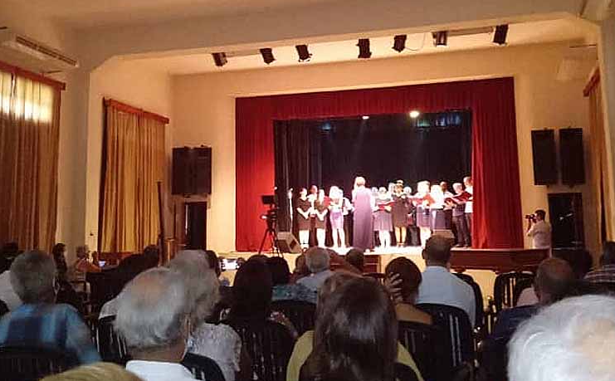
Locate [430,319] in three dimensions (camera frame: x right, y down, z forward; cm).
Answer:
(62, 64, 304)

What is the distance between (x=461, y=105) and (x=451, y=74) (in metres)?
0.63

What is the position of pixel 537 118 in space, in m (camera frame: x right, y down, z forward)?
(4.13, -1.30, 11.00)

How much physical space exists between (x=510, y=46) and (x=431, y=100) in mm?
1688

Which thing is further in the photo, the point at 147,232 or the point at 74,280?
the point at 147,232

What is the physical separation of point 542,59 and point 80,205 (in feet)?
27.4

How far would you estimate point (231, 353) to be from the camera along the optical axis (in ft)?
7.97

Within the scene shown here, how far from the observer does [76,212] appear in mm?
9549

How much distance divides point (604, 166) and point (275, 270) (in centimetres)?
666

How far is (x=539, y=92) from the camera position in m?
11.0

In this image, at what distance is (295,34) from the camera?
865 cm

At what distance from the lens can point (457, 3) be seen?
26.7 feet

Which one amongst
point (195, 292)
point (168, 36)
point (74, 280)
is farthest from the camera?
point (168, 36)

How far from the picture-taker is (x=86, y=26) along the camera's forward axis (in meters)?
9.34

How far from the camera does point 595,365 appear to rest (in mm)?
895

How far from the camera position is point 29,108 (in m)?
8.56

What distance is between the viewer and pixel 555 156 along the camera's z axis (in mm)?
10649

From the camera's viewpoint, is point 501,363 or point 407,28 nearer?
point 501,363

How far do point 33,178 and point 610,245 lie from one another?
734 centimetres

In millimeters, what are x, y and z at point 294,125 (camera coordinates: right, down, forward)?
(-287, -1395, 13102)

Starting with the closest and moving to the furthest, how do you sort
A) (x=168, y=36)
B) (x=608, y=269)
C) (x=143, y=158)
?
1. (x=608, y=269)
2. (x=168, y=36)
3. (x=143, y=158)

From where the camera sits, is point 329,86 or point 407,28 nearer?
point 407,28

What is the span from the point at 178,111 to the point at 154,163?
1.44m
